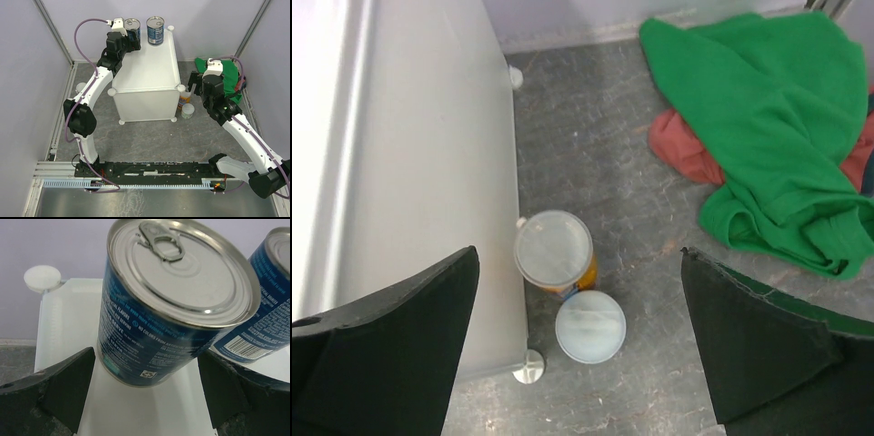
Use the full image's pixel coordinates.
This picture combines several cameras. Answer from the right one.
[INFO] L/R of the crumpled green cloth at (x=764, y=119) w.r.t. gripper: right
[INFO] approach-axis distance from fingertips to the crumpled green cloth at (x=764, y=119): 24.7 centimetres
